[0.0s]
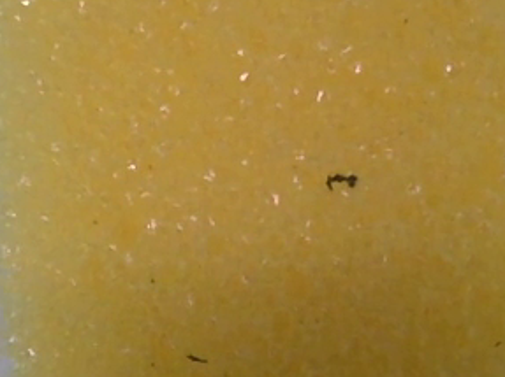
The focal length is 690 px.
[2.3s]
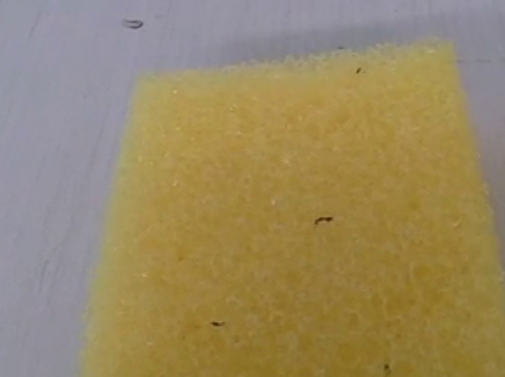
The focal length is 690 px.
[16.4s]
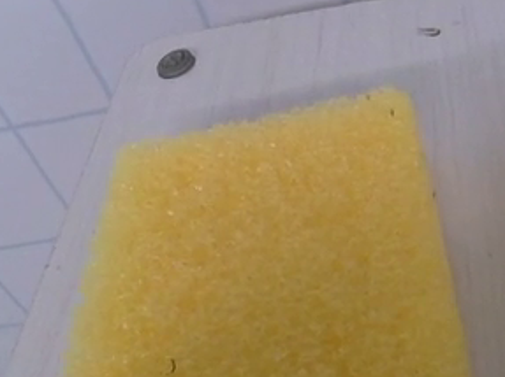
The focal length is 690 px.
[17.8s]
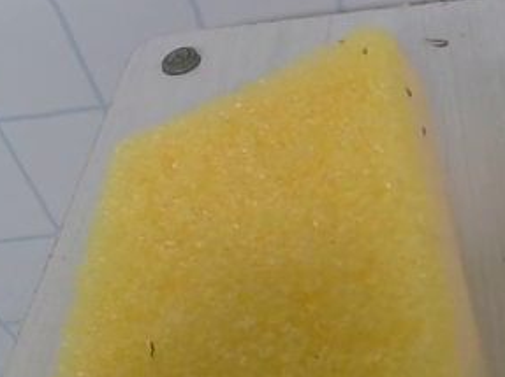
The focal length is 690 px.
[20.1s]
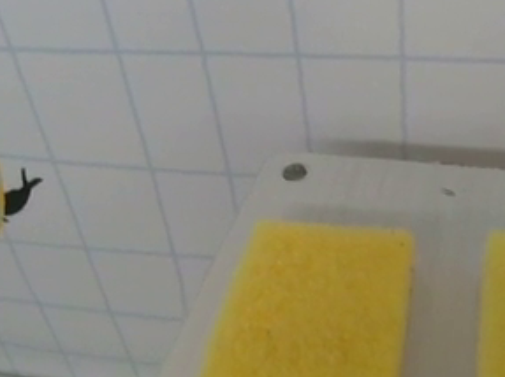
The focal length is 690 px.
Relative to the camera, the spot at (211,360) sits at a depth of 0.242 m.
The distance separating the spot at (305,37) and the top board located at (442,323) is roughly 0.209 m.
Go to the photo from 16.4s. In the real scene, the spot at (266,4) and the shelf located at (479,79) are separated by 0.150 m, point to point.
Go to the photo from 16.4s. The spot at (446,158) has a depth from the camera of 0.158 m.
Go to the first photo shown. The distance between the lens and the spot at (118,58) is 0.076 m.
